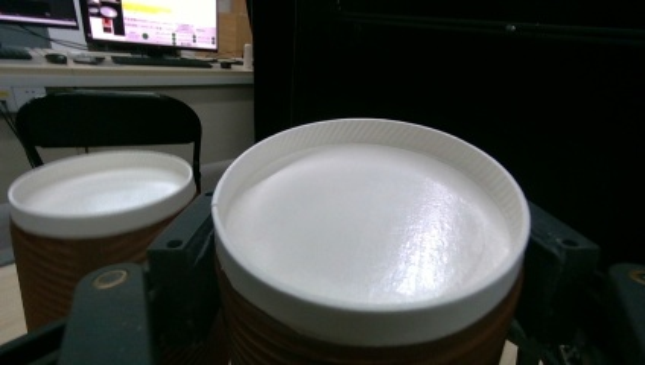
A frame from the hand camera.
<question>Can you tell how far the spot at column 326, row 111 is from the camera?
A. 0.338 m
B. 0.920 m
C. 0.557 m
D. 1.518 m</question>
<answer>D</answer>
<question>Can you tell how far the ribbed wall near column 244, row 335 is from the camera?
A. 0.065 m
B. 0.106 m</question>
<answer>A</answer>
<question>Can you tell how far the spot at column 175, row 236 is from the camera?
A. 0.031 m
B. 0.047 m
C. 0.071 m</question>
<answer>C</answer>
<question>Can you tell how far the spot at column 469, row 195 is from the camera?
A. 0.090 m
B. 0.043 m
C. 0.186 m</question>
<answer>A</answer>
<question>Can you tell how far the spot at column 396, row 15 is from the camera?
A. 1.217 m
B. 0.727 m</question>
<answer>A</answer>
